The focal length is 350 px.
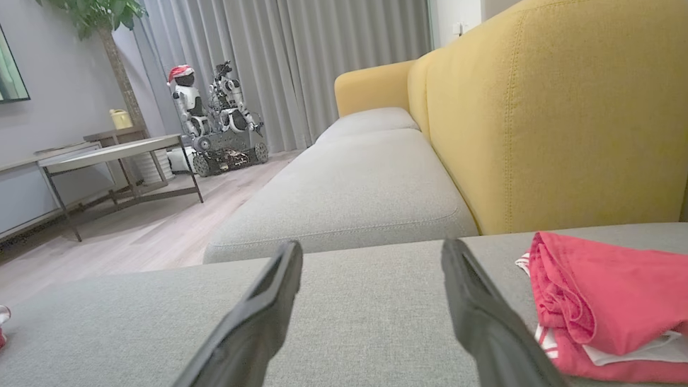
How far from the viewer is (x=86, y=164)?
1.96 m

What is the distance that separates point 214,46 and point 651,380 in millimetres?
4169

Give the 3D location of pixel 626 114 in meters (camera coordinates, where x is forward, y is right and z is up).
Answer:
(0.474, 0.403, 0.113)

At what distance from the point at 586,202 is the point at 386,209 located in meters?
0.34

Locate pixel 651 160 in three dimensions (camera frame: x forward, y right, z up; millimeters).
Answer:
(488, 460, 50)

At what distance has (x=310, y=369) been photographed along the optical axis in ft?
0.86

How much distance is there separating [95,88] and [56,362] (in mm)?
3515

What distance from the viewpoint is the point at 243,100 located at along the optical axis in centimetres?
385.9

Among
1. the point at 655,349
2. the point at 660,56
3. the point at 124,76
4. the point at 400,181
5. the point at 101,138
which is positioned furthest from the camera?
the point at 124,76

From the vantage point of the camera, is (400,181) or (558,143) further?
(400,181)

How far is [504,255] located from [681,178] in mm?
367

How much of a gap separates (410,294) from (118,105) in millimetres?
3832

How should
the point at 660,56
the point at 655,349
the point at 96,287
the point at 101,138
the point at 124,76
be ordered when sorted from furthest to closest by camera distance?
the point at 124,76 > the point at 101,138 > the point at 96,287 > the point at 660,56 > the point at 655,349

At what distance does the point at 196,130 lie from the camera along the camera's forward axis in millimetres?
3623

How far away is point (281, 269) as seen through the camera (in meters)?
0.10

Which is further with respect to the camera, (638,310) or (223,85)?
(223,85)

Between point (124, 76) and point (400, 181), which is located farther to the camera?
point (124, 76)

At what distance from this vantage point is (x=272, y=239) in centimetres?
67.9

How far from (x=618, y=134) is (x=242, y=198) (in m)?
2.13

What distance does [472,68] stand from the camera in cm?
65.3

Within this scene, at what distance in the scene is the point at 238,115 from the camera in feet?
11.41

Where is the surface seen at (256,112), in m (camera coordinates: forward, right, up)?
(3.903, -0.931, 0.866)

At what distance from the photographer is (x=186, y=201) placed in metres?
2.53
